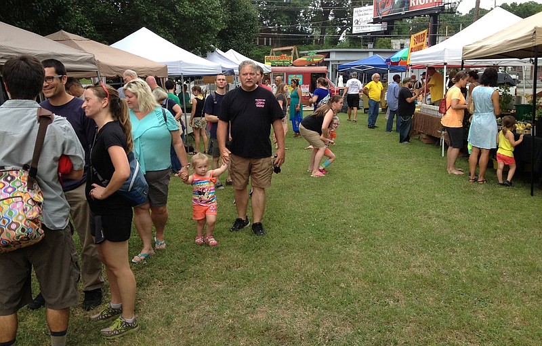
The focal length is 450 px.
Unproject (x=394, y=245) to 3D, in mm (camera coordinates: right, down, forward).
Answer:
(1342, 791, 4867)

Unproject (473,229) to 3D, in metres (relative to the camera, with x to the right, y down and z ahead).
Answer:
(2.41, 0.67, 5.32)

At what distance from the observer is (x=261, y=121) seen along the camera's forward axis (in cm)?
505

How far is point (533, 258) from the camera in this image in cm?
445

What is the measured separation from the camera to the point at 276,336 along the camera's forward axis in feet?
10.7

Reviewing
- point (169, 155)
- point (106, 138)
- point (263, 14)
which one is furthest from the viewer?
point (263, 14)

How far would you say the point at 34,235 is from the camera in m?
2.44

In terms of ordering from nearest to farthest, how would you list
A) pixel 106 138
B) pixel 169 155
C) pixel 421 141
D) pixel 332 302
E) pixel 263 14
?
pixel 106 138 < pixel 332 302 < pixel 169 155 < pixel 421 141 < pixel 263 14

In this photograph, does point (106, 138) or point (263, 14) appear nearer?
point (106, 138)

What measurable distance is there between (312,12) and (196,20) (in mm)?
55985

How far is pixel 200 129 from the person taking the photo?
10.7 metres

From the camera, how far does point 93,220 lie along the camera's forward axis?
124 inches

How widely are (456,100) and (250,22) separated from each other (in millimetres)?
28149

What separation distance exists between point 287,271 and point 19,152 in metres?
2.60

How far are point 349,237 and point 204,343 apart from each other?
2448mm

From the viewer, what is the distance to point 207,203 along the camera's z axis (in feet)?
16.2

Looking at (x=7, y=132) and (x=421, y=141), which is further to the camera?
(x=421, y=141)

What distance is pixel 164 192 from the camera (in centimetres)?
451

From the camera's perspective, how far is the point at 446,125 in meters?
8.32

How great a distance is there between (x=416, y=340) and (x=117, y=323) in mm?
2155

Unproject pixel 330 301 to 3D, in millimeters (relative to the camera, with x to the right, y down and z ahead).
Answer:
(496, 1062, 3709)

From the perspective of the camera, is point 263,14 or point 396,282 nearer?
point 396,282

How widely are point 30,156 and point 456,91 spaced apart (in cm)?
745
